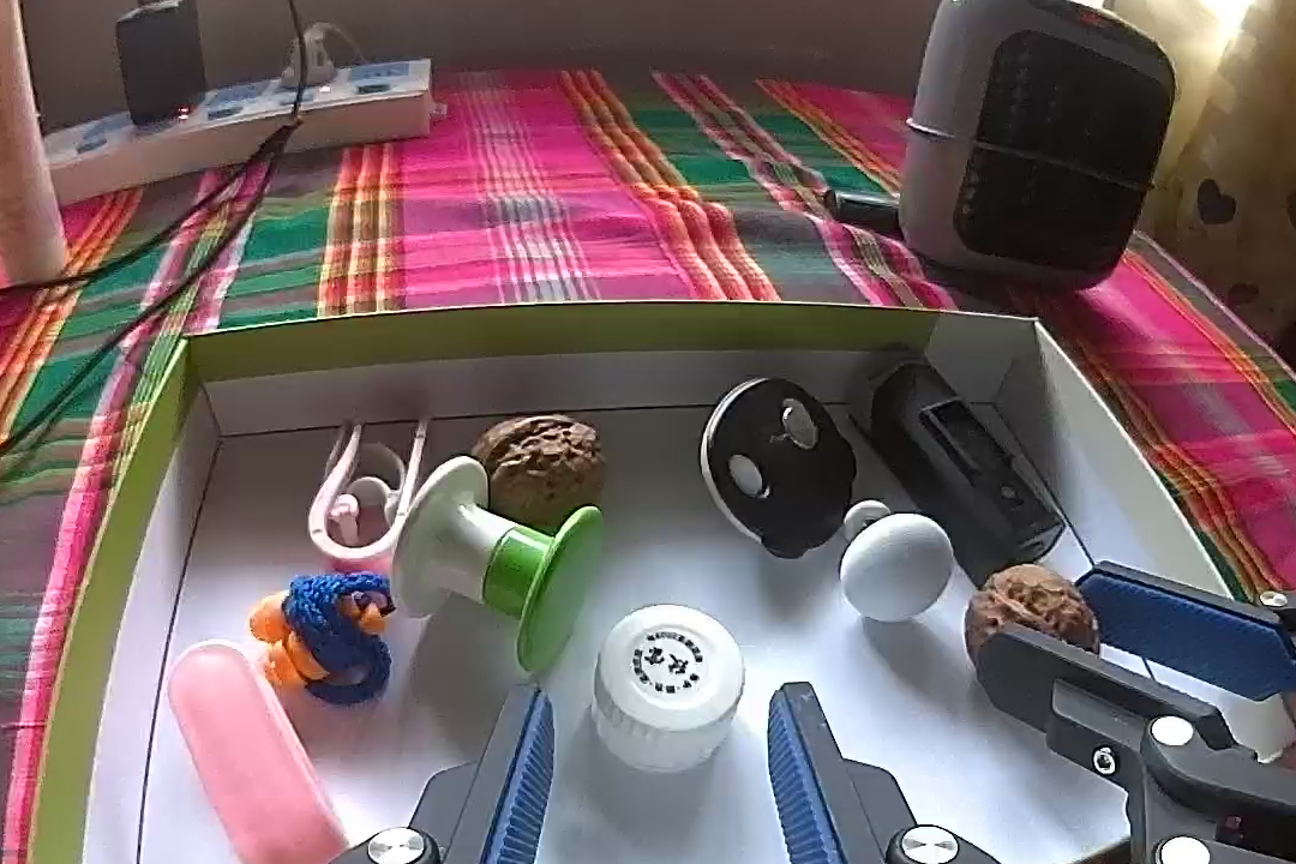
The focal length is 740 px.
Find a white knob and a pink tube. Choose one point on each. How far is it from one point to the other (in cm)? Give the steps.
White knob: pixel (895, 564), depth ~ 15.0 cm
Pink tube: pixel (255, 771), depth ~ 9.9 cm
Gap in the image plane ~ 11.7 cm
Depth gap = 15.0 - 9.9 = 5.1 cm
Straight-line distance = sqrt(gap in the image plane**2 + depth gap**2) = sqrt(11.7**2 + 5.1**2) = 12.8 cm
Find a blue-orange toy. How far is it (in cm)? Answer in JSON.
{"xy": [322, 630], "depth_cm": 12.7}
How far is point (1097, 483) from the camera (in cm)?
18.0
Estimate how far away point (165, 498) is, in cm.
13.9
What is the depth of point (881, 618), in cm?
15.8
